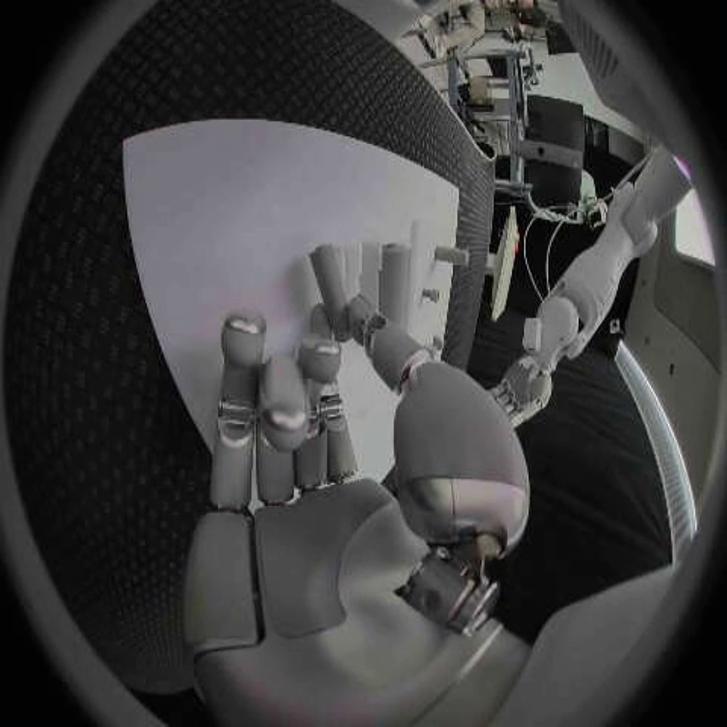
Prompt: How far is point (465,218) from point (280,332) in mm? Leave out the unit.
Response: 386

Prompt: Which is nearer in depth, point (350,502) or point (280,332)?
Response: point (350,502)

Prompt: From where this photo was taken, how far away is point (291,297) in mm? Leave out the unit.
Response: 122

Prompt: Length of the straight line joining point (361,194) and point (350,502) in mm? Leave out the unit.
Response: 160

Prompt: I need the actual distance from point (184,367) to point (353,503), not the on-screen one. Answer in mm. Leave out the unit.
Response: 99

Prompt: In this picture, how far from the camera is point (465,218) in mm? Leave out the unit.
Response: 324

